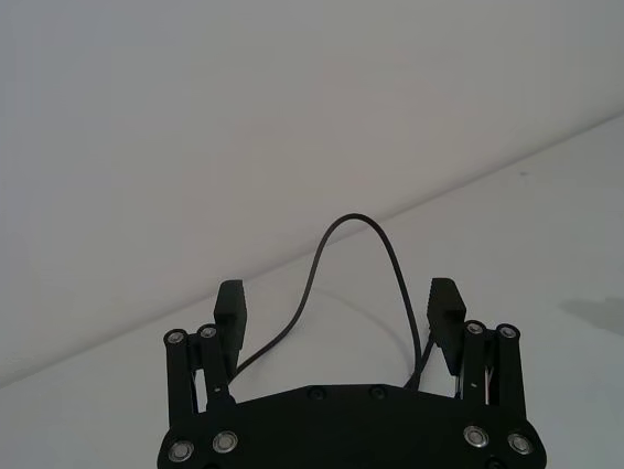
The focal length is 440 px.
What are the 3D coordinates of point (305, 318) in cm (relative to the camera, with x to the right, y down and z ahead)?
(-0.6, 8.3, 42.9)

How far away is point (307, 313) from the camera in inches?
17.15

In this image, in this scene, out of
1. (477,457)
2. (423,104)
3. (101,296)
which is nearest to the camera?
(477,457)

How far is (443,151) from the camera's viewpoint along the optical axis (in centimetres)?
55.6

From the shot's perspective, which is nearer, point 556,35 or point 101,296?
point 101,296

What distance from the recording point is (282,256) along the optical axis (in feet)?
1.732

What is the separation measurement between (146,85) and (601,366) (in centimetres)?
41.5

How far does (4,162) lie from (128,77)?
123 mm

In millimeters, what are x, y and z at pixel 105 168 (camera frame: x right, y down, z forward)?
(-186, -60, 395)

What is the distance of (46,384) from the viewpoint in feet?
1.388

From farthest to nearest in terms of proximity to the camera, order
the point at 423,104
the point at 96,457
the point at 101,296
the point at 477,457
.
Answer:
the point at 423,104 → the point at 101,296 → the point at 96,457 → the point at 477,457

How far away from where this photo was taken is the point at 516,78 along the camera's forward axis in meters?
0.556

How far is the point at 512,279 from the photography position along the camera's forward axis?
40.0 cm

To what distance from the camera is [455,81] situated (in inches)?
20.12

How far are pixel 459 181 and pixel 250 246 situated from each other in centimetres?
30.2

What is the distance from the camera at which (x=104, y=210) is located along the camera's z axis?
0.412 m

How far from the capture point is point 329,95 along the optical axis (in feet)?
1.471

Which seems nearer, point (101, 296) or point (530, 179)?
point (101, 296)

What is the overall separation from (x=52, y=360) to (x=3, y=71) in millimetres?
271

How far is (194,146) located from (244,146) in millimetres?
49

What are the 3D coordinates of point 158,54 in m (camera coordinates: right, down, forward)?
(-0.127, -0.149, 0.363)

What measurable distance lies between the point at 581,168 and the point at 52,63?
60.9cm
